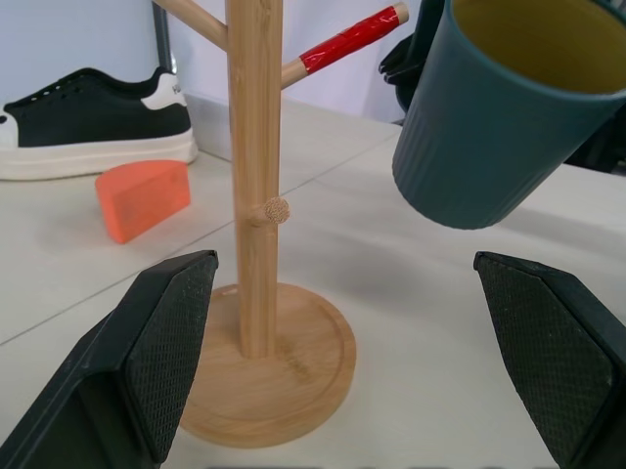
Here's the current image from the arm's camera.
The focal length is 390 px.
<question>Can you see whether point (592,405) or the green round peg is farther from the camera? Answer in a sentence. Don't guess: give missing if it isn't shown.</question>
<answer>missing</answer>
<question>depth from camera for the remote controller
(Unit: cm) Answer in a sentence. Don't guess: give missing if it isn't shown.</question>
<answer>missing</answer>
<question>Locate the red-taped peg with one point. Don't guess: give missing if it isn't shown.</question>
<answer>(352,34)</answer>
